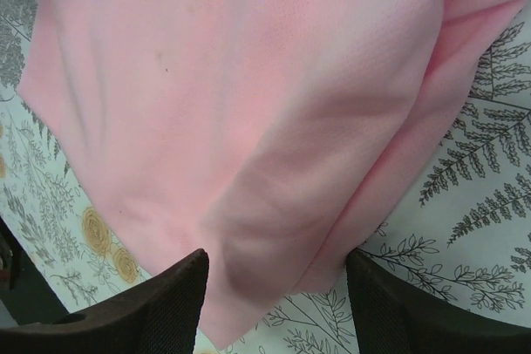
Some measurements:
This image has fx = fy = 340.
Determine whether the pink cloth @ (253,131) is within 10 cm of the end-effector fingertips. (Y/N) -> Y
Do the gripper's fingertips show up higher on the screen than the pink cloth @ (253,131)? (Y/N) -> N
